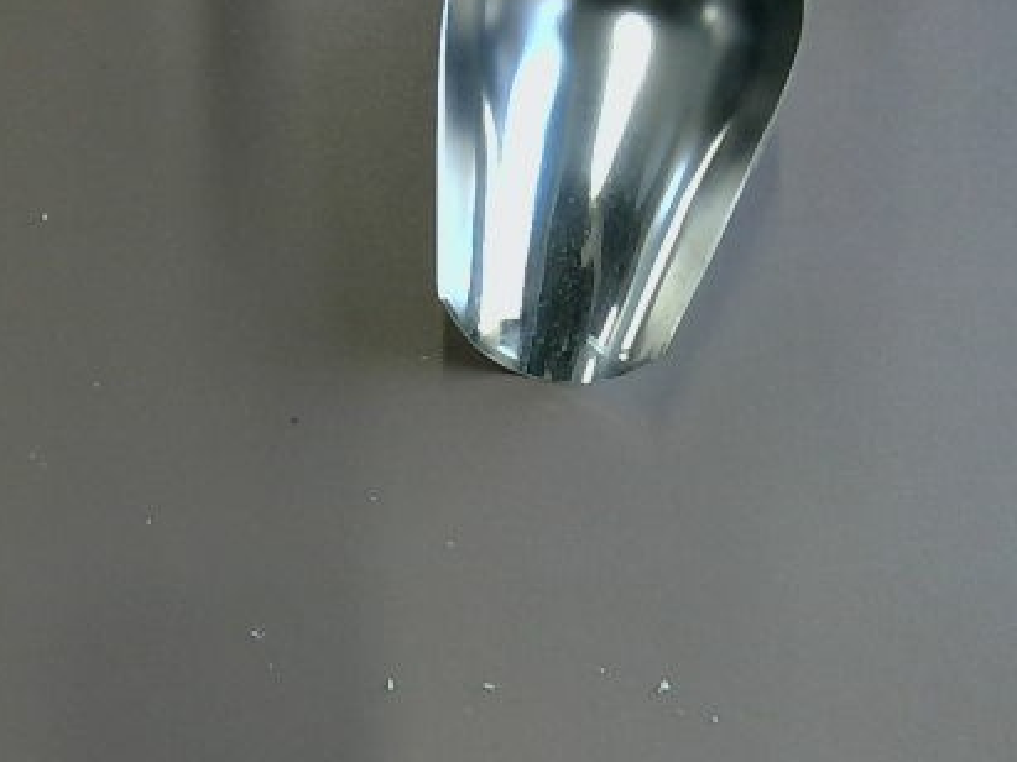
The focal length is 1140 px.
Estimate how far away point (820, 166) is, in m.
0.341
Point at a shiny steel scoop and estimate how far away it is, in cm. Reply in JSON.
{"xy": [619, 45], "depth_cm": 32.0}
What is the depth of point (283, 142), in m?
0.343
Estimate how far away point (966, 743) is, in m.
0.334
